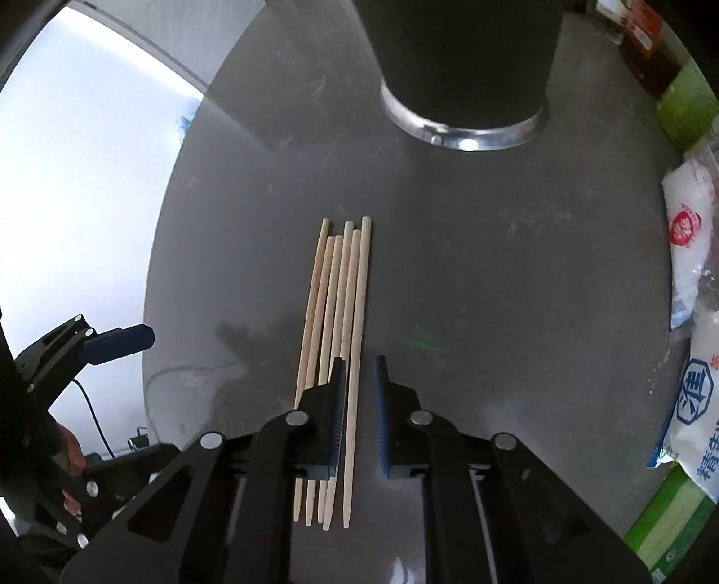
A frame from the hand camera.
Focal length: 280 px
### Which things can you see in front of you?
Wooden chopsticks, a dark cylindrical container, plastic packets, a grey tabletop

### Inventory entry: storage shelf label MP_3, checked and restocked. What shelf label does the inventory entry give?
The inventory entry gives the shelf label MP_3.

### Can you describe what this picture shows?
Black gripper jaws reach over a grey tabletop where a bunch of wooden chopsticks lies side by side, with a dark container behind them and packaged goods along the right edge.

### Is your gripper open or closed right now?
My gripper is open, with a gap between its two jaws.

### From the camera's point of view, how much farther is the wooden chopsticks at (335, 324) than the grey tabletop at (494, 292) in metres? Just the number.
0.022

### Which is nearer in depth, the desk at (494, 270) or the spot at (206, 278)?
desk at (494, 270)

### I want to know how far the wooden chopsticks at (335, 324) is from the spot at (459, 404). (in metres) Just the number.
0.078

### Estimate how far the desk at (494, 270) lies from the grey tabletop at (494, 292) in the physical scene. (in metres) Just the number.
0.011

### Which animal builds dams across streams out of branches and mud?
The beaver

